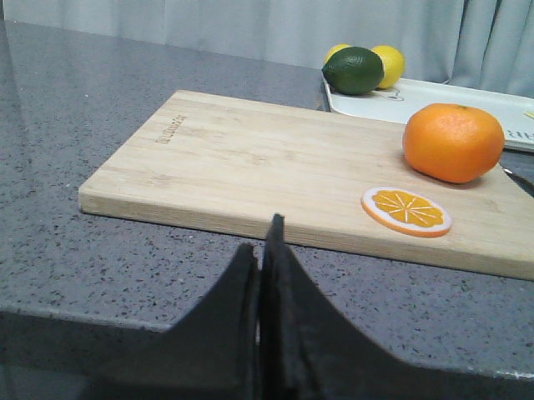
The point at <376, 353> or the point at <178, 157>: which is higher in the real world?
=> the point at <376, 353>
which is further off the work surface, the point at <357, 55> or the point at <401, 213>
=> the point at <357, 55>
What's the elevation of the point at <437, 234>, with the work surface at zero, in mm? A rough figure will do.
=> approx. 18 mm
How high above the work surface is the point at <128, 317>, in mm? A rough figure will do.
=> approx. 0 mm
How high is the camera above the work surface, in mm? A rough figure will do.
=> approx. 149 mm
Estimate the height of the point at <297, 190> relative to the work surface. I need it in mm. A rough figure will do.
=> approx. 16 mm
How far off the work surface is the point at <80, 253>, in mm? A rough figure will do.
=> approx. 0 mm
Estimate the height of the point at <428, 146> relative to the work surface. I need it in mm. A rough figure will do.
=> approx. 43 mm
